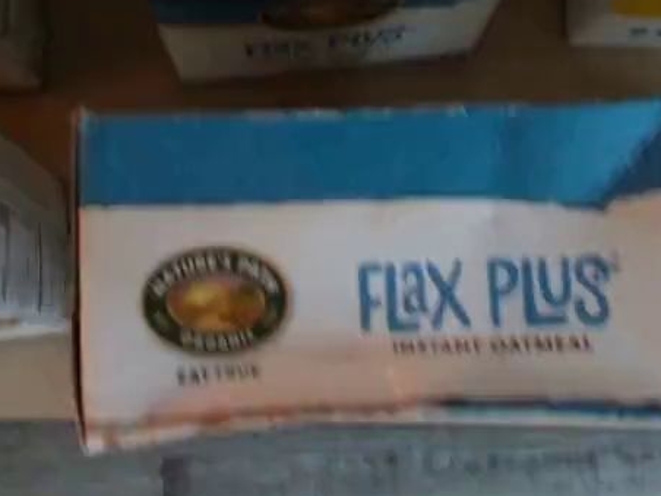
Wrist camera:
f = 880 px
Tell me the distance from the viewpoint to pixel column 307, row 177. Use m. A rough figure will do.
0.18 metres.
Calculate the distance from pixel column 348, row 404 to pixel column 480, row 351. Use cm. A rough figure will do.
3 centimetres.
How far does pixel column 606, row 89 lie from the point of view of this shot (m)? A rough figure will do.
0.39 metres.
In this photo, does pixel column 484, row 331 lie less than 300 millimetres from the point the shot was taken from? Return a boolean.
True
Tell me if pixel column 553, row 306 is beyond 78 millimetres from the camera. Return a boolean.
True
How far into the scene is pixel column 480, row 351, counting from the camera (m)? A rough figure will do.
0.18 metres.
